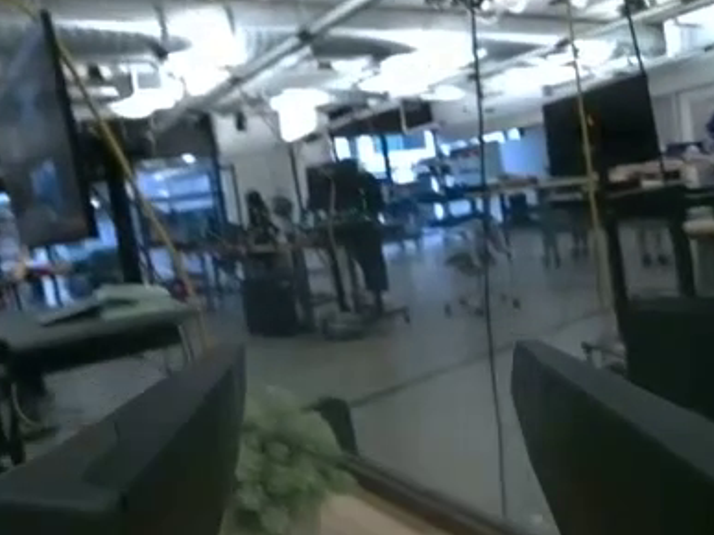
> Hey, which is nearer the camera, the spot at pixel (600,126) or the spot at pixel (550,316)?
spot at pixel (600,126)
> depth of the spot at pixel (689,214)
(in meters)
2.77
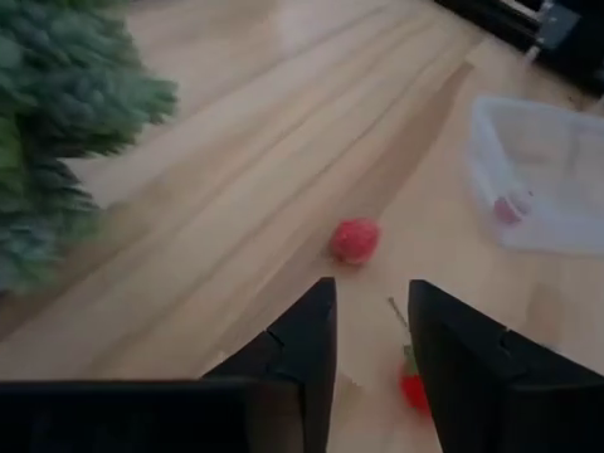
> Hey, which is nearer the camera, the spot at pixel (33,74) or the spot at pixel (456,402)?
spot at pixel (456,402)
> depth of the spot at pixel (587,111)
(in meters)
0.46
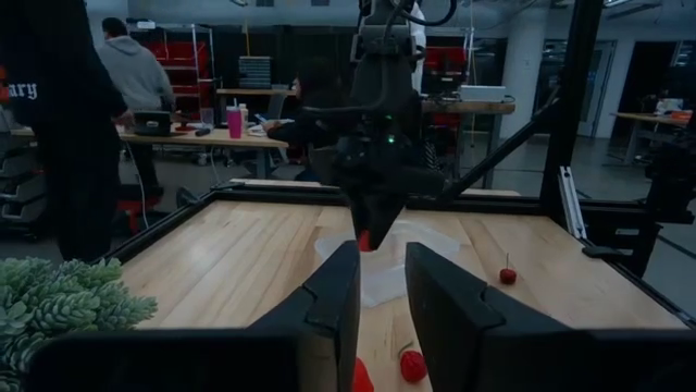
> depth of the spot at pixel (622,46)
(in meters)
4.47
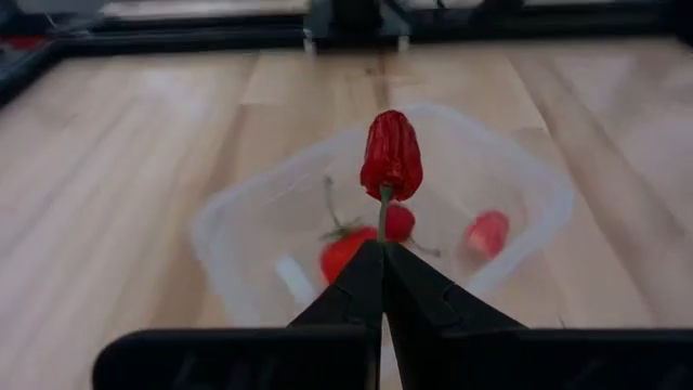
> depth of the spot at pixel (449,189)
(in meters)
0.25
